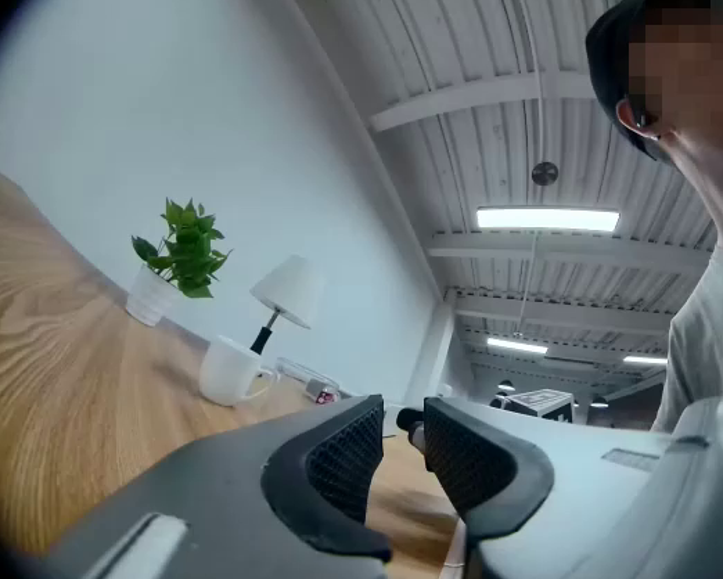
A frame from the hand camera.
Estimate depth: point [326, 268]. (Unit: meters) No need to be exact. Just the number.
1.36

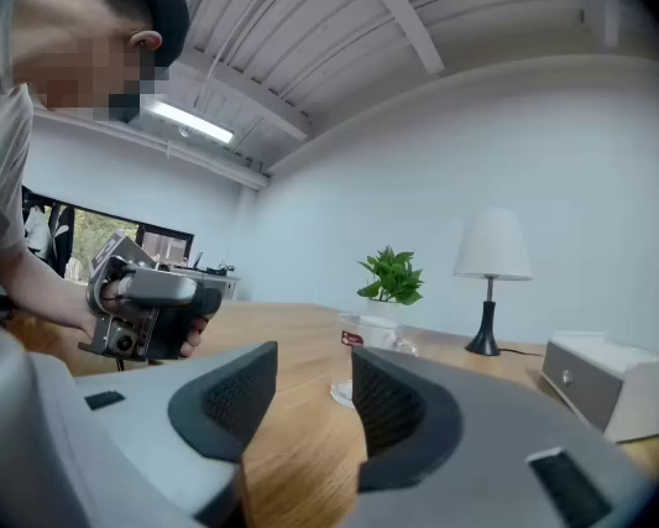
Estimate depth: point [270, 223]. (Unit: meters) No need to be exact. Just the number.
2.17

